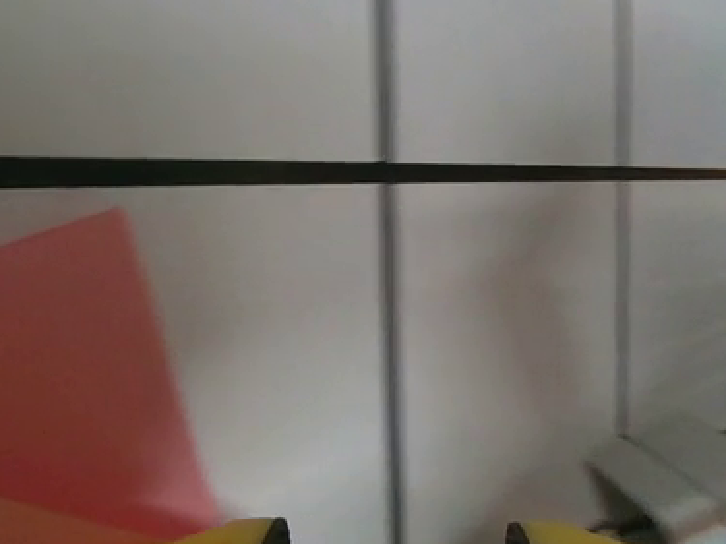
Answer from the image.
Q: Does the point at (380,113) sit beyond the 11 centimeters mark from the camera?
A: Yes
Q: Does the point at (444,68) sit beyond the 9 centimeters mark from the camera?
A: Yes
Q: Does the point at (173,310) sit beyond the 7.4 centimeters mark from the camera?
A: Yes
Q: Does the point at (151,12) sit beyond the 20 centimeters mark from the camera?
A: No
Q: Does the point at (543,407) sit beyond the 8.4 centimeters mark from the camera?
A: Yes
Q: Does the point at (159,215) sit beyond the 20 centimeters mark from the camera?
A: No
